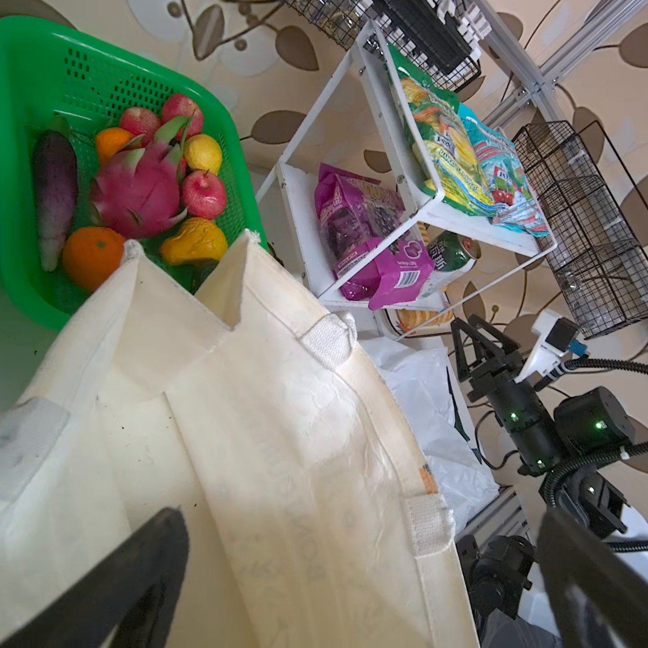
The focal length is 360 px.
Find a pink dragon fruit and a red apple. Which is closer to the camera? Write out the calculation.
Pink dragon fruit: pixel (136, 194), depth ≈ 41.9 cm
Red apple: pixel (204, 196), depth ≈ 49.2 cm
Compare the depths: 41.9 < 49.2
Answer: pink dragon fruit
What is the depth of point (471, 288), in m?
0.911
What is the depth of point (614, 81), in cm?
67.8
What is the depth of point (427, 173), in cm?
33.4
